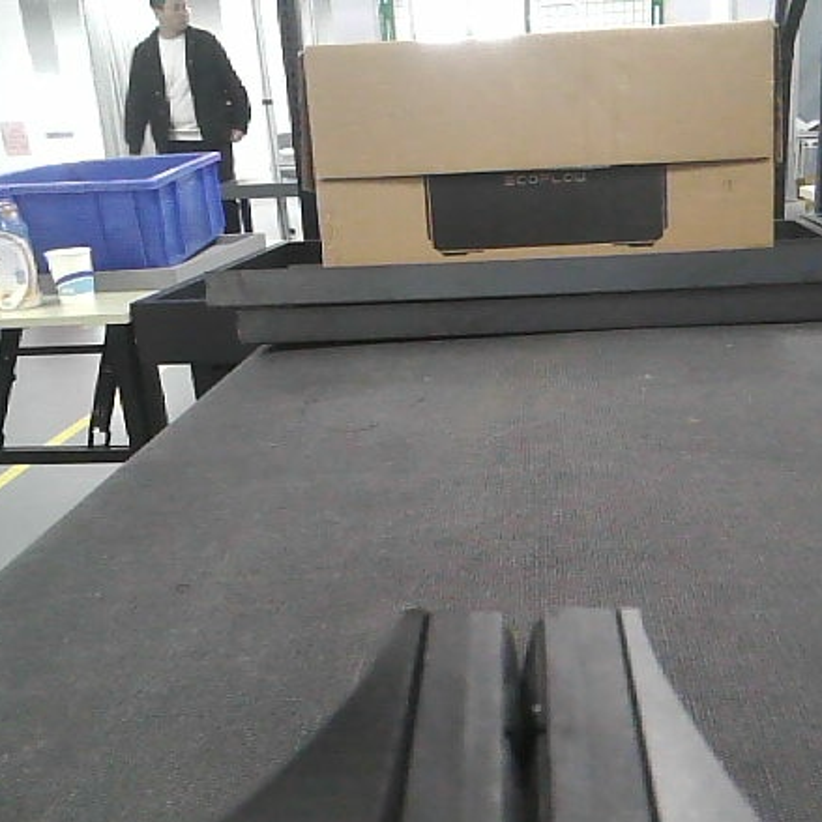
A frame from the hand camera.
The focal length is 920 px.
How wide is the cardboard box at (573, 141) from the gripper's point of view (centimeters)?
20.9cm
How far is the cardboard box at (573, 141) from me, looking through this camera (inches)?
35.5in
